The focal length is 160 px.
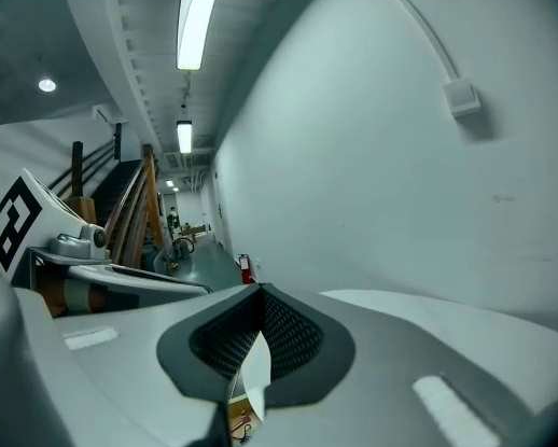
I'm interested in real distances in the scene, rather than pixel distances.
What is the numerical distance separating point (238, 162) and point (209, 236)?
3.03m

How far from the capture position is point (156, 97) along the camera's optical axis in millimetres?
1373

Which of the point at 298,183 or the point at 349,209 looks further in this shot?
the point at 298,183

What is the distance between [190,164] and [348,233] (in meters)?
4.00

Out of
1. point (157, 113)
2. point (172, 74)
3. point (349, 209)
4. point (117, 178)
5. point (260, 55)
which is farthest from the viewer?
point (117, 178)

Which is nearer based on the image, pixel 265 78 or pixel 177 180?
pixel 265 78

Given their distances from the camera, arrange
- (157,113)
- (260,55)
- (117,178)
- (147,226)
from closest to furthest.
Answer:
(260,55) < (157,113) < (147,226) < (117,178)

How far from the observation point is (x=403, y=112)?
39.7 cm

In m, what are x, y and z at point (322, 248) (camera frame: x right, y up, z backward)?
(0.249, -0.143, -0.925)

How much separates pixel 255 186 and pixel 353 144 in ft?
3.63

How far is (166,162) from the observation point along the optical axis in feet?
10.41

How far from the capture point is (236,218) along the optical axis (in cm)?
243.4

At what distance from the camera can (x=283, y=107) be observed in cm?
90.3

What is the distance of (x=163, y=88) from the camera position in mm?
1276

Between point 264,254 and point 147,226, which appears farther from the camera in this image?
point 147,226

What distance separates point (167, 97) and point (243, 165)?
4.661 feet

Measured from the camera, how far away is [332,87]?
0.58 meters

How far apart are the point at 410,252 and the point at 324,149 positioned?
57.7 cm

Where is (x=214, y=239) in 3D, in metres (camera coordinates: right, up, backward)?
(-1.755, -0.467, -4.292)

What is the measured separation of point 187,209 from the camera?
4.07 meters

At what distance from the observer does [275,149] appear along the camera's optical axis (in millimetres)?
1118

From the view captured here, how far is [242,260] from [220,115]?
2303 mm

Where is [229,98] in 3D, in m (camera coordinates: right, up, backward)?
(-0.625, 1.635, -1.721)
